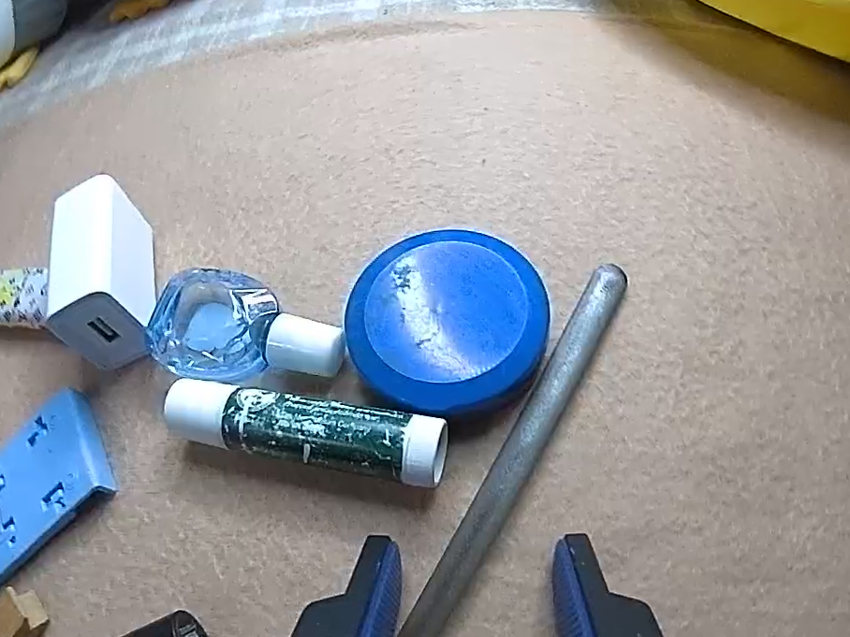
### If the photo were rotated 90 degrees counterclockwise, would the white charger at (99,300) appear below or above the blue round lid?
below

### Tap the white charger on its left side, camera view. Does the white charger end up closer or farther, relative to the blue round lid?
closer

